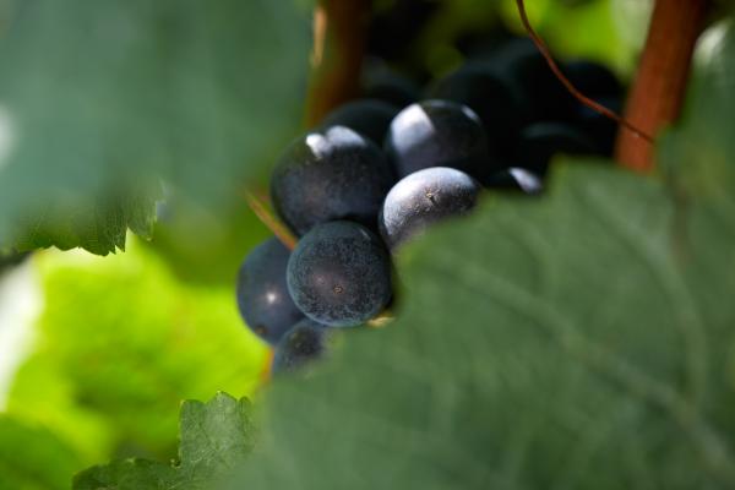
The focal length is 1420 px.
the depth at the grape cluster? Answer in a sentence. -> The camera is separated from the grape cluster by 6.3 inches.
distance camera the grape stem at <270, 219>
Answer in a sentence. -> Seen from the camera, the grape stem at <270, 219> lies at a depth of 6.8 inches.
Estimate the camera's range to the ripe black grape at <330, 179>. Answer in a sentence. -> From where the picture was taken, the ripe black grape at <330, 179> is about 6.5 inches away.
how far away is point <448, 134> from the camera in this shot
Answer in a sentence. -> Point <448, 134> sits 6.6 inches from the camera.
